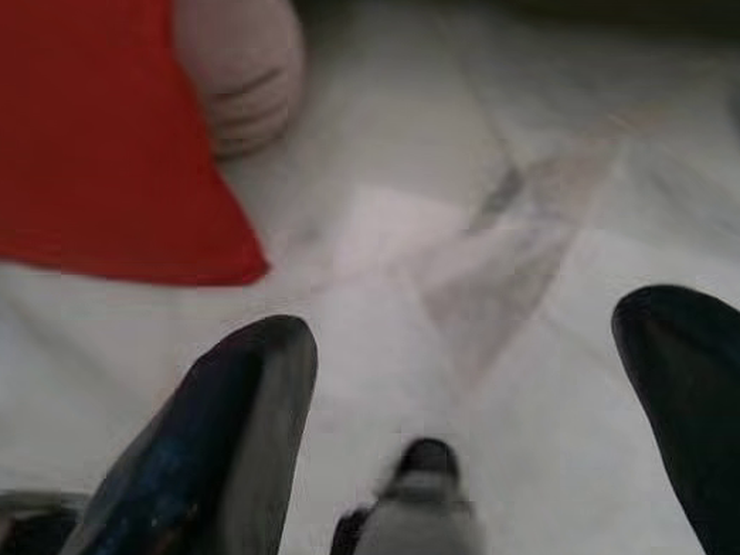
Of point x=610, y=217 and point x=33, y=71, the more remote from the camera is point x=610, y=217.
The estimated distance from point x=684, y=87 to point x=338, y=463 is 64 centimeters.
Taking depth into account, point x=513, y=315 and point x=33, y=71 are 49 centimeters apart.
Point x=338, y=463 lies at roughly 64 centimeters from the camera.
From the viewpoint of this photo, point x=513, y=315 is 63 centimeters away.
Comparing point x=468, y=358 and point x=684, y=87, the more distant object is point x=684, y=87.
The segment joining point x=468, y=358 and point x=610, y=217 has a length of 22 centimeters.
